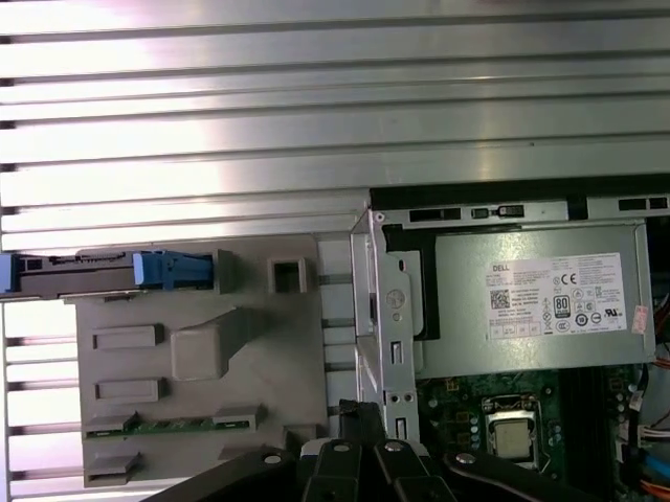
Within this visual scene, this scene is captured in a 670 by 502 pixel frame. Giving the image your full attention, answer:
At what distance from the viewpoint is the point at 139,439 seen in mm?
361

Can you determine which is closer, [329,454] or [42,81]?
[329,454]

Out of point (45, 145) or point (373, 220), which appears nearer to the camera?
point (373, 220)

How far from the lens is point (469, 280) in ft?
0.728

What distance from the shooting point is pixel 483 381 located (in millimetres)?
360

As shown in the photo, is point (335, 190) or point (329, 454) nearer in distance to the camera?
point (329, 454)

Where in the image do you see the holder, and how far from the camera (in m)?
[210,356], 0.230 m

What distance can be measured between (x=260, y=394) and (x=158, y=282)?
0.180 meters

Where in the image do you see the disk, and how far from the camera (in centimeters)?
[73,274], 22.1 centimeters

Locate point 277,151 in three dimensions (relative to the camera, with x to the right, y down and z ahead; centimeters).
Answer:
(-5.3, -9.7, 38.1)

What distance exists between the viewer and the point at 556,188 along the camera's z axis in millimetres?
214

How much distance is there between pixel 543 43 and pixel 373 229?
0.316 m

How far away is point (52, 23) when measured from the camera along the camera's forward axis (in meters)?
0.379

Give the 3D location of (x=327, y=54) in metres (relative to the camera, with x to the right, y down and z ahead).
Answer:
(-0.008, -0.188, 0.385)

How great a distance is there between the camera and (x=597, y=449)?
35.7cm

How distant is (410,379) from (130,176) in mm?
314

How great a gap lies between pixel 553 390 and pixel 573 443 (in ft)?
0.160

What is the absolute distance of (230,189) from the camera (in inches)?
14.92

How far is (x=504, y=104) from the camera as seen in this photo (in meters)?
0.389
